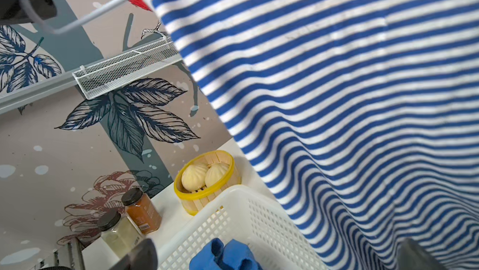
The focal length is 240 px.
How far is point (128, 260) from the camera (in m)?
0.08
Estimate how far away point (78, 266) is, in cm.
57.3
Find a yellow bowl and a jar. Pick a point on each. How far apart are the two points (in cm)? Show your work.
Yellow bowl: pixel (193, 200), depth ≈ 58.1 cm
Jar: pixel (141, 209), depth ≈ 57.1 cm
Difference in the image plane ≈ 12.2 cm
Depth difference = 58.1 − 57.1 = 1.0 cm
Straight-line distance = √(difference in the image plane² + depth difference²) = √(12.2² + 1.0²) = 12.2 cm
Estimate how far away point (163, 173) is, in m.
0.80
